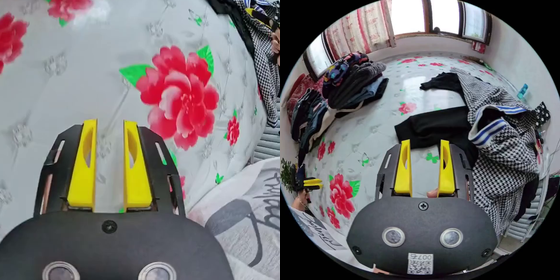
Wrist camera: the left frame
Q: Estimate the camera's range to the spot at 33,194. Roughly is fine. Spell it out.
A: seventeen centimetres
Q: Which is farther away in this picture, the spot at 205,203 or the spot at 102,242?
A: the spot at 205,203
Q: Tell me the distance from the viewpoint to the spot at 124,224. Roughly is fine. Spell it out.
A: five centimetres
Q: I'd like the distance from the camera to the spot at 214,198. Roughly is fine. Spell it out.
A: thirty-two centimetres
